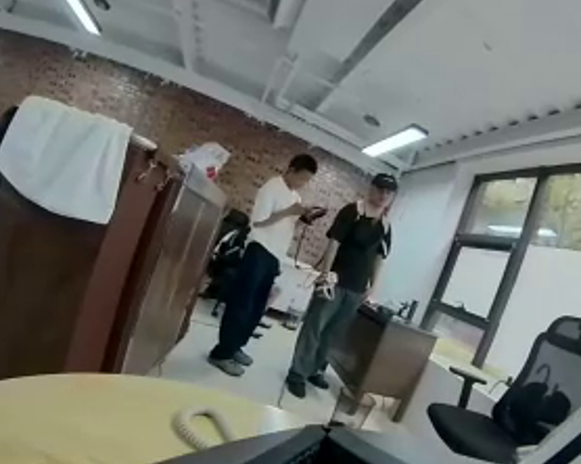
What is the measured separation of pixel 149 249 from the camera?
959 millimetres

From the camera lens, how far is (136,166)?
0.72m

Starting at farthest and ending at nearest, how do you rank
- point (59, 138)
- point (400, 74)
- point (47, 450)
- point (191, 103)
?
point (191, 103)
point (400, 74)
point (59, 138)
point (47, 450)

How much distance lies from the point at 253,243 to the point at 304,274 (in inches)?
68.67

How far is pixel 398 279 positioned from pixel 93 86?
477.6cm

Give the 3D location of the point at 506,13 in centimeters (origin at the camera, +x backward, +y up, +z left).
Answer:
(-162.7, 149.9, -136.6)

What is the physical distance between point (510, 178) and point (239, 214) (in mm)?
3028

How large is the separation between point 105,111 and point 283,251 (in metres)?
3.37

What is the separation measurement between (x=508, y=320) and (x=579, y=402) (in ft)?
5.52

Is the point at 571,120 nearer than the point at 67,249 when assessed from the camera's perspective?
No

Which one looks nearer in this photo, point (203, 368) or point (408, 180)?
point (203, 368)

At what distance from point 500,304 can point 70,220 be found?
3101 millimetres

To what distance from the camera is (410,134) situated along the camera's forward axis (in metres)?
3.04

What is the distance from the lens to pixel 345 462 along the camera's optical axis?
81 mm

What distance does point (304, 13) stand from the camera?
2130mm

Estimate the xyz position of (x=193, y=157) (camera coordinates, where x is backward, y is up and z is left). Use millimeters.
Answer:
(-1133, 272, 352)

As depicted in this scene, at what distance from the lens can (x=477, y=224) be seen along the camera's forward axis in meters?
3.23

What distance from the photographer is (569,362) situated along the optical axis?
104.8cm

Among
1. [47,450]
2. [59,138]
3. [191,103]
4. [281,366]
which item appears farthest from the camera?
[191,103]

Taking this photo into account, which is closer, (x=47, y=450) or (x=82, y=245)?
(x=47, y=450)

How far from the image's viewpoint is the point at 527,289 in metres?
2.34

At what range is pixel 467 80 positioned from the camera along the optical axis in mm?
2461

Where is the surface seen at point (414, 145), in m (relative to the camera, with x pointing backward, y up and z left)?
(-4.181, 1.244, -1.705)
